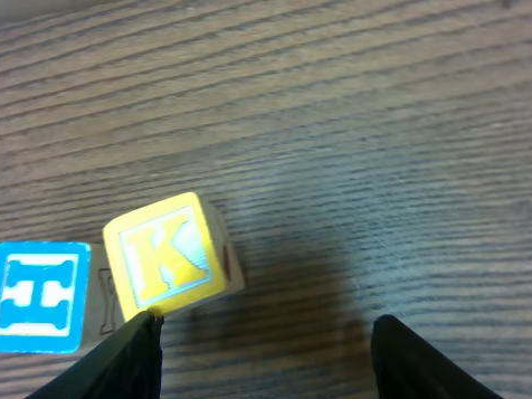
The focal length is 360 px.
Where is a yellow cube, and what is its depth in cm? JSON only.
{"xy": [174, 264], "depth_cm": 10.2}
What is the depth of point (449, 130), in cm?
13.4
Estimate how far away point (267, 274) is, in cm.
12.8
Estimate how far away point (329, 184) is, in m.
0.133
